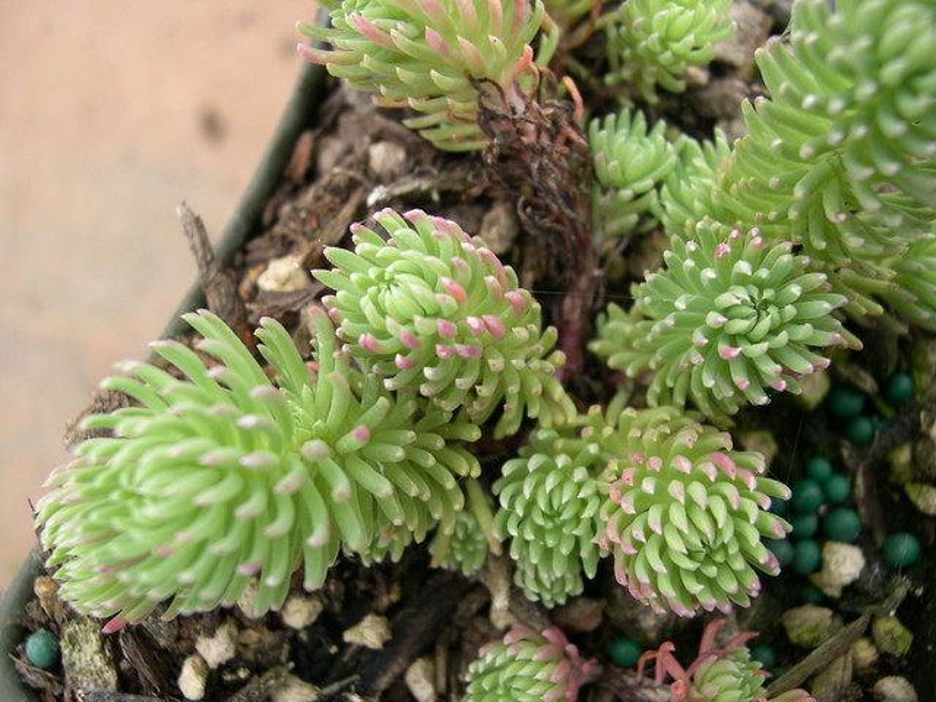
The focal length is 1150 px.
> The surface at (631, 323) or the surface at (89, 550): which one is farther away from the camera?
surface at (631, 323)
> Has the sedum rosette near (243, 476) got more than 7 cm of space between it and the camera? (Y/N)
Y
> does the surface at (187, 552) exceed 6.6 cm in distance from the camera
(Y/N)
Y
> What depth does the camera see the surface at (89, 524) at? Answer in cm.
10.7
